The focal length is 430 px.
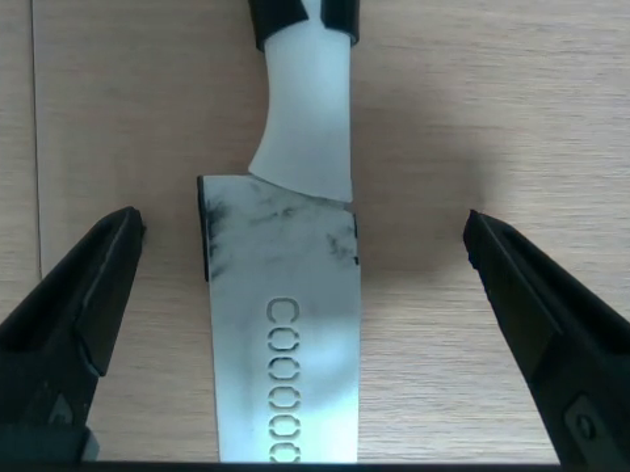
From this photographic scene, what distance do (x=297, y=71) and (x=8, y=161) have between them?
0.09m

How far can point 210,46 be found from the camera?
12.8 centimetres

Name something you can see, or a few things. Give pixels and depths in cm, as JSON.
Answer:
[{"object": "knife", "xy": [284, 302], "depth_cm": 12.5}]

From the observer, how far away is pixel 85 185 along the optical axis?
0.13 metres

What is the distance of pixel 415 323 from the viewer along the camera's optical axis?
14.4cm

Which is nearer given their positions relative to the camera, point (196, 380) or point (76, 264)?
point (76, 264)

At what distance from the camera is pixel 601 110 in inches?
5.80

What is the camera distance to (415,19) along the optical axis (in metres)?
0.14

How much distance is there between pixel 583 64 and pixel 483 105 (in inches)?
1.39

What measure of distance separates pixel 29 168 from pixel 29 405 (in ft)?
0.30

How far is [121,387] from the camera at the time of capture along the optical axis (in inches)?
5.19

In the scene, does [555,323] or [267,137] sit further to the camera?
[267,137]

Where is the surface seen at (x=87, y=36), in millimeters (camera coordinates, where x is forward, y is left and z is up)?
(124, 69, 61)

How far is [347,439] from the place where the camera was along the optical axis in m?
0.14

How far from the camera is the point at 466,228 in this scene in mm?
135

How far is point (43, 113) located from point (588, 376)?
15.1cm

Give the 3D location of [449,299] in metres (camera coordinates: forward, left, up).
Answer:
(0.145, -0.044, -0.021)
